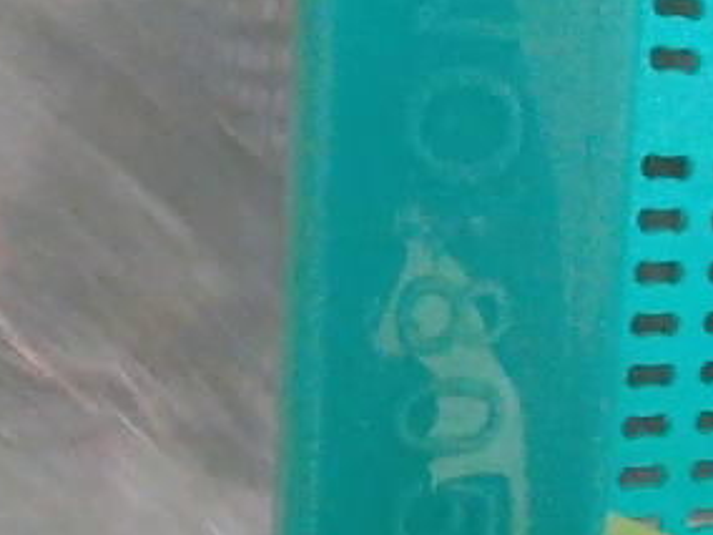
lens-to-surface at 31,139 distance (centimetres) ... 16.4
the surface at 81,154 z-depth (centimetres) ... 16.6
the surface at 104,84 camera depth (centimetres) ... 16.5
